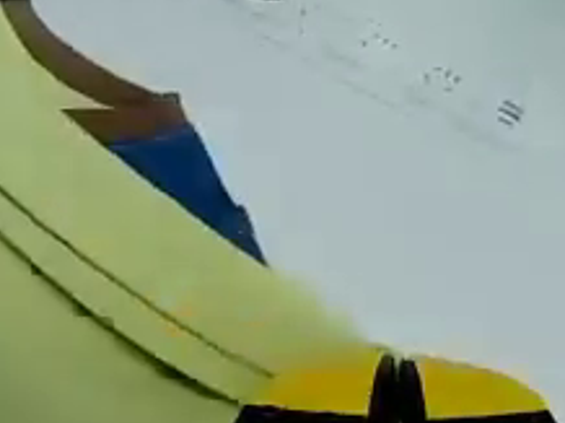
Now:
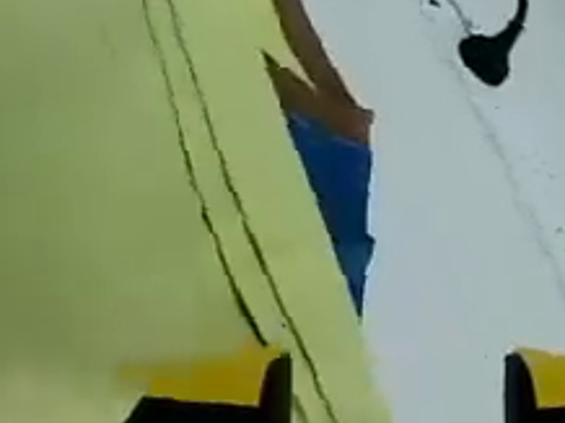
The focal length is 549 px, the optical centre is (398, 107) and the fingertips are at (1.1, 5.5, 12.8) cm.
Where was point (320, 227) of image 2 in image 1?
[194, 223]
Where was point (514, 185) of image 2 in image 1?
[356, 69]
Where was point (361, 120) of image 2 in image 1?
[170, 106]
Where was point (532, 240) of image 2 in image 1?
[402, 106]
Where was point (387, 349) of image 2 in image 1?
[317, 272]
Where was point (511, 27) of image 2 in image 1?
out of view
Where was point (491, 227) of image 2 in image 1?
[354, 120]
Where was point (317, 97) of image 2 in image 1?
[120, 114]
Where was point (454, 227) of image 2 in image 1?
[318, 143]
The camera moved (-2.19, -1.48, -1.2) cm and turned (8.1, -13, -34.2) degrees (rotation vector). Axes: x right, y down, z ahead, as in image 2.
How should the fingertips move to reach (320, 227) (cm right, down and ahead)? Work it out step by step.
Same point in image 1: (194, 223)
Lens distortion: too large to triangulate
Estimated depth ≈ 18.6 cm
Right of the camera = (x − centre x) × depth ÷ focal length = (320 − 398) × 18.6 ÷ 549 = -2.6 cm
Down from the camera = (y − centre y) × depth ÷ focal length = (227 − 107) × 18.6 ÷ 549 = 4.1 cm
From the fingertips = (right, down, depth) − fingertips = (-2.6, 4.1, 18.6) − (1.1, 5.5, 12.8) = (-3.7, -1.4, 5.8) cm
Would the fingertips close on that exact spot? no
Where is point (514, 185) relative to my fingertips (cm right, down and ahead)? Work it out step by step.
Same point in image 1: (356, 69)
Lens distortion: too large to triangulate
Estimated depth ≈ 29.8 cm
Right of the camera ≈ 6.5 cm
Down from the camera ≈ 4.4 cm
From the fingertips = (right, down, depth) − fingertips = (6.5, 4.4, 29.8) − (1.1, 5.5, 12.8) = (5.4, -1.1, 17.0) cm
Would the fingertips close on that exact spot? no
